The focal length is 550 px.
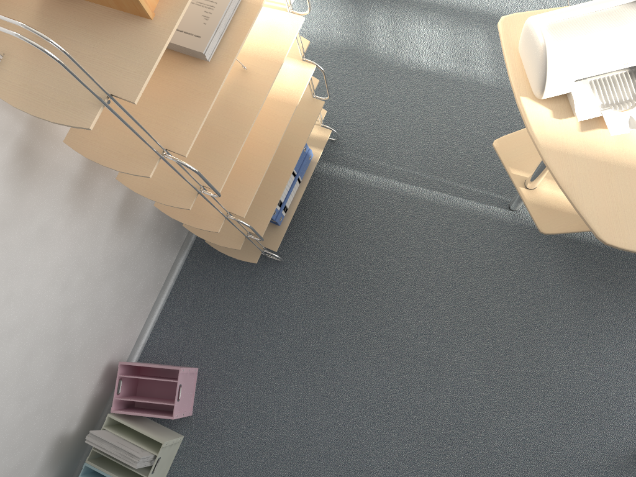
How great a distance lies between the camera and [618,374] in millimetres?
2026

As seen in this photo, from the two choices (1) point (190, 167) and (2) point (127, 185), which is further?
(2) point (127, 185)

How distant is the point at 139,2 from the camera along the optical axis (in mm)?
949

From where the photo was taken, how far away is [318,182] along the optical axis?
2347 millimetres

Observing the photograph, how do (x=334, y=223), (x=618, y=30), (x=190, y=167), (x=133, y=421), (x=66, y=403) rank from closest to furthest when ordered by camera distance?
(x=190, y=167) < (x=618, y=30) < (x=66, y=403) < (x=133, y=421) < (x=334, y=223)

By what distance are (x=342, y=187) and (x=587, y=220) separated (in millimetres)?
1080

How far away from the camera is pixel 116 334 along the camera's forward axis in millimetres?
2080

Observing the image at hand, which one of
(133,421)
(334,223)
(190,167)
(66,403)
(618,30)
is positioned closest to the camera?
(190,167)

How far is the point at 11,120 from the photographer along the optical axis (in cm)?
126

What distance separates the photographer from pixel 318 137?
225 cm

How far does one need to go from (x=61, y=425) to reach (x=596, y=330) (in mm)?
1985

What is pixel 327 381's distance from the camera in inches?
84.7

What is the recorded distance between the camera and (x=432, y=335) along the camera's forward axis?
2143 mm

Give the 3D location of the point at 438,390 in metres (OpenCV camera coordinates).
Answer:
(0.46, 0.58, 2.09)

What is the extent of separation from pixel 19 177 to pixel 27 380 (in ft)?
2.24

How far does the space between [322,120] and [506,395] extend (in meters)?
1.28

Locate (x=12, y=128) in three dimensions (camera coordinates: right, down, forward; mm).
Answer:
(-703, -252, 1268)

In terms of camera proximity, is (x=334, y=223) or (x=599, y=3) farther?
(x=334, y=223)

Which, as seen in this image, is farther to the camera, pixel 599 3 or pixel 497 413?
pixel 497 413

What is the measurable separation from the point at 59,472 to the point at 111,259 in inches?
34.3

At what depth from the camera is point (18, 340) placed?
1561 mm

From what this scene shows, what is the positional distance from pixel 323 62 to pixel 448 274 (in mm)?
1097

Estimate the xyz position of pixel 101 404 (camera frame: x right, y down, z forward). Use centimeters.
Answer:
(-85, 66, 218)
